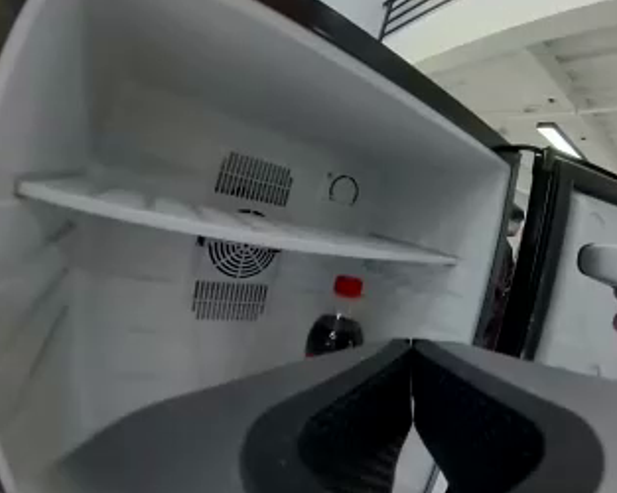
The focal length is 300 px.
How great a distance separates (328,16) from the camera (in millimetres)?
140

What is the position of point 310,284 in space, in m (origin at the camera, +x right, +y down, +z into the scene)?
(0.002, 0.053, 0.423)

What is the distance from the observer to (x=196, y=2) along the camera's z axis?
0.403 feet

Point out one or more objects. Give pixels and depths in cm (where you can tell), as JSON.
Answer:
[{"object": "bottle", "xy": [336, 324], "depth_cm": 32.4}, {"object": "white shelf", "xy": [223, 219]}]

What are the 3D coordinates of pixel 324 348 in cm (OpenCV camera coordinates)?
(1.4, 10.9, 32.4)

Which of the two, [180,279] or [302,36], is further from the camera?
[180,279]

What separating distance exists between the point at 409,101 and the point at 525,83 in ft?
8.824

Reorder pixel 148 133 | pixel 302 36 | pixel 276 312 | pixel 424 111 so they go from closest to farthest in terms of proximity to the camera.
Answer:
1. pixel 302 36
2. pixel 424 111
3. pixel 148 133
4. pixel 276 312

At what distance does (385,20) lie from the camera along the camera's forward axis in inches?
107.68

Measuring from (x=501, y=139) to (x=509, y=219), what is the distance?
0.087 metres

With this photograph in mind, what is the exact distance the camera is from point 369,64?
0.520 feet

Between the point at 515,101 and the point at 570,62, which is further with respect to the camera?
the point at 515,101

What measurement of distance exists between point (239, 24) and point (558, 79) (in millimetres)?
2494

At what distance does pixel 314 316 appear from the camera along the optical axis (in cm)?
43.4

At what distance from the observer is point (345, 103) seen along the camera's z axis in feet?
0.681

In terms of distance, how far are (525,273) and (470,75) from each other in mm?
2704

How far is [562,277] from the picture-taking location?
22.3 cm

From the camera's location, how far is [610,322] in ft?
0.769
